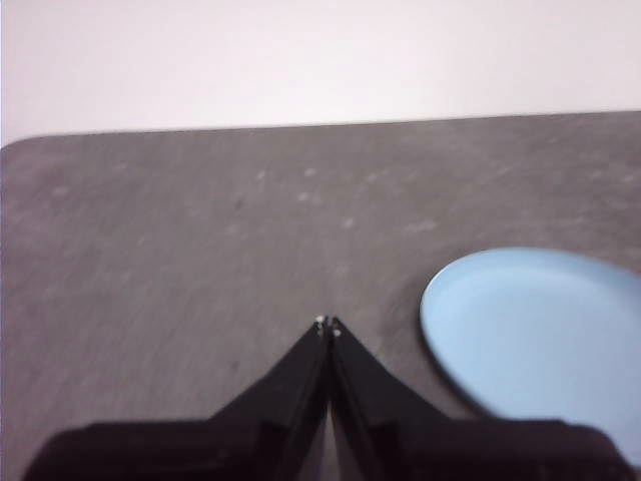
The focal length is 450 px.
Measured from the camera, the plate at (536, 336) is 0.34 metres away.
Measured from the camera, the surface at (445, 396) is 0.30 metres away.
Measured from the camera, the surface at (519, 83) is 0.80 metres away.
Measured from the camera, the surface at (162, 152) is 0.66 metres away.
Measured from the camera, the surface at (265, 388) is 0.09 metres away.
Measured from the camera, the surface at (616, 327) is 0.35 metres away.
